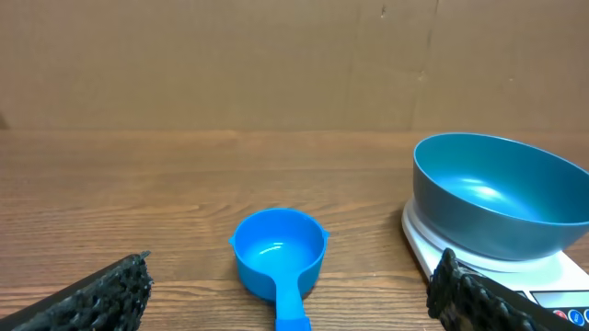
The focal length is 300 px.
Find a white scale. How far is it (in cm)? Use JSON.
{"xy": [548, 279], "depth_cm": 27.7}
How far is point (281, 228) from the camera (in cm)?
31.9
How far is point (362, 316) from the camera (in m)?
0.263
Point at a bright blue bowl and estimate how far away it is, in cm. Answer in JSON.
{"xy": [279, 239], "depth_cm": 32.2}
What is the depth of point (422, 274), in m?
0.306
